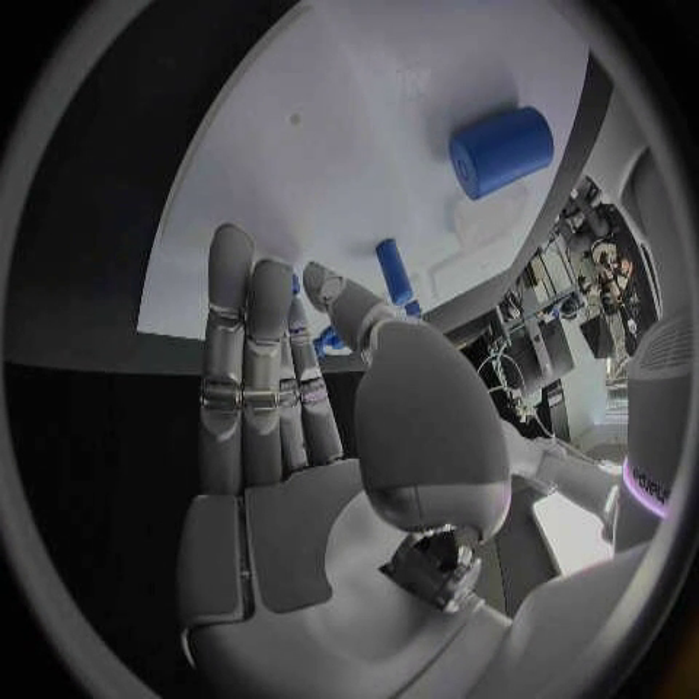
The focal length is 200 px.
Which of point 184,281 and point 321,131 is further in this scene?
point 184,281

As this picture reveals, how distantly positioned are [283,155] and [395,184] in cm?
6.7

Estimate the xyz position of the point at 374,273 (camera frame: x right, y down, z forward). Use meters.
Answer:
(0.031, -0.059, 0.186)

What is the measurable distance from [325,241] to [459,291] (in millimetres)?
301

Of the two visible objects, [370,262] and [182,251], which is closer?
[182,251]

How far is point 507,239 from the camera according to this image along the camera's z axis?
0.633 ft

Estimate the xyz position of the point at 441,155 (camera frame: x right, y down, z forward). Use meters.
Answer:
(0.058, -0.092, 0.087)

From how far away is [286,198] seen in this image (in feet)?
0.294

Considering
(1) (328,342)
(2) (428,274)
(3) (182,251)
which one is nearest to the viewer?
(3) (182,251)

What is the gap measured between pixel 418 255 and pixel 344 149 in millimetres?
130

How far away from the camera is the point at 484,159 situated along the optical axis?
2.66 inches

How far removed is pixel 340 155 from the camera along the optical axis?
3.05 inches

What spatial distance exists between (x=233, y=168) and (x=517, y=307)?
2.207m

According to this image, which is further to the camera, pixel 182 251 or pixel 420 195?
pixel 420 195

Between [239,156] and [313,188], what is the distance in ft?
0.133

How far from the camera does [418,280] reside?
0.229 m

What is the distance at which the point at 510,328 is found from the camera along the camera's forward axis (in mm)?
1041

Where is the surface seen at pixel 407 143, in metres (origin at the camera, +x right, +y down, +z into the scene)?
(0.033, -0.086, 0.078)

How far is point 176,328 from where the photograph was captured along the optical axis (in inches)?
5.90

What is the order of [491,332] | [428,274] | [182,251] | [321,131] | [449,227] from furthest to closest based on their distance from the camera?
[491,332]
[428,274]
[449,227]
[182,251]
[321,131]

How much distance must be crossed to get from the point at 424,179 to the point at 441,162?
0.015m

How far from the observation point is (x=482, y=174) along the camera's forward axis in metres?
0.071

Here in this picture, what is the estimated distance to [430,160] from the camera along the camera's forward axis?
90 mm
